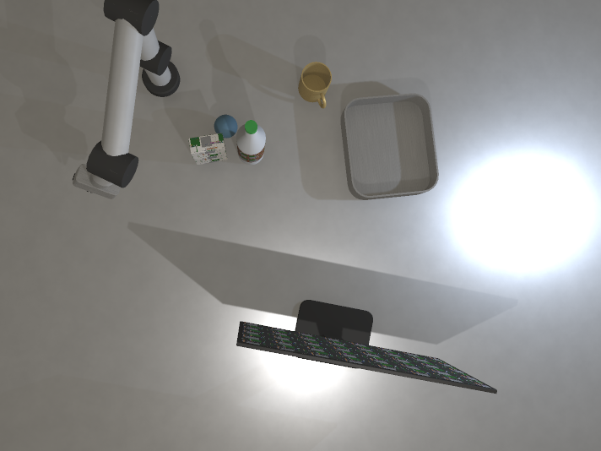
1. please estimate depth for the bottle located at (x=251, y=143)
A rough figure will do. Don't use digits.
One hundred thirty centimetres.
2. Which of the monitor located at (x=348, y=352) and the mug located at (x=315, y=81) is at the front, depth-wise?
The monitor.
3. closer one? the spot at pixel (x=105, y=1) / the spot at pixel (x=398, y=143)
The spot at pixel (x=105, y=1).
